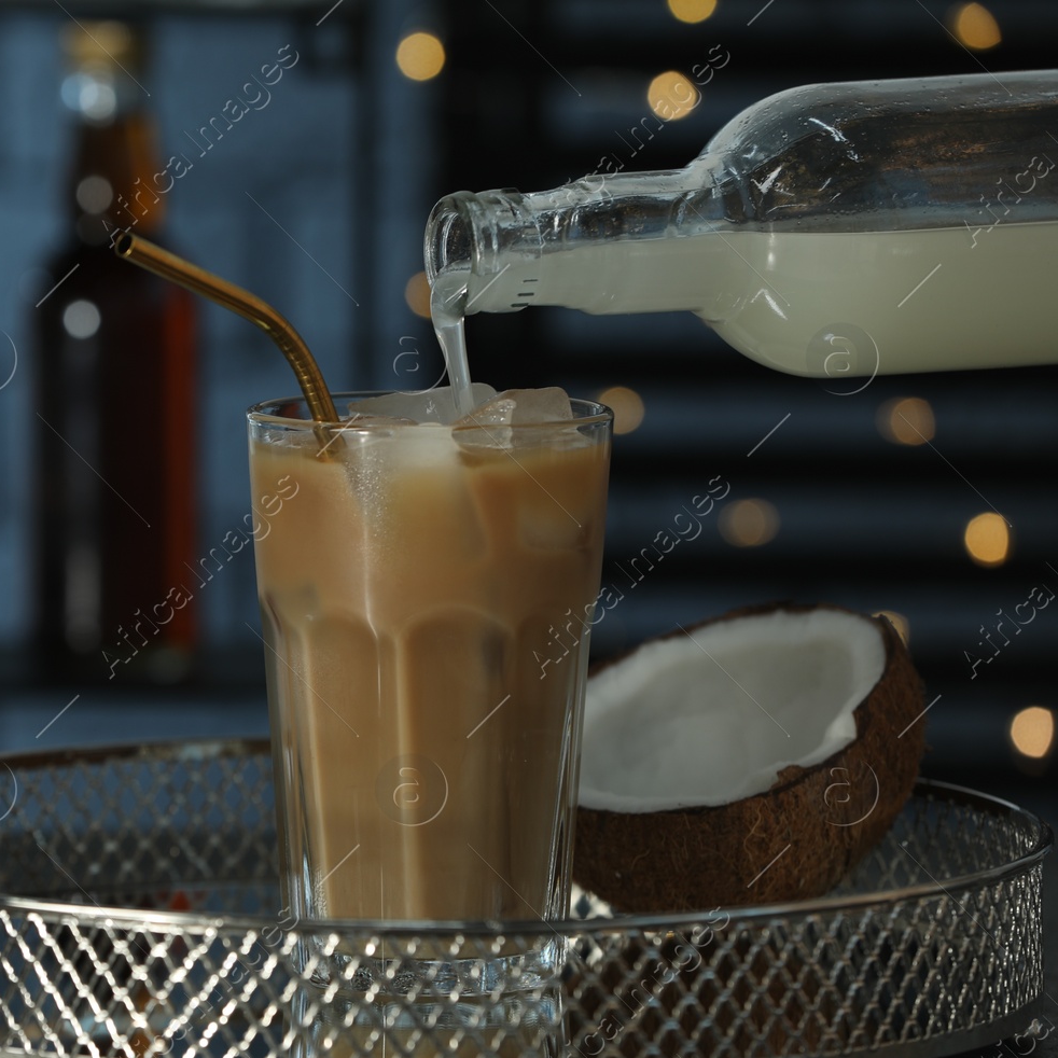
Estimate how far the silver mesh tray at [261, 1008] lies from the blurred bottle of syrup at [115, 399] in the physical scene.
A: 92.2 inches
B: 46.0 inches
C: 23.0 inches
C
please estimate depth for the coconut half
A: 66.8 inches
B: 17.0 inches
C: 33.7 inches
C
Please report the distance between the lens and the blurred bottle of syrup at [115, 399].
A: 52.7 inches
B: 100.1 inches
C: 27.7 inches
A
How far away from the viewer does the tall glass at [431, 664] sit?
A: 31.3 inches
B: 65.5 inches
A
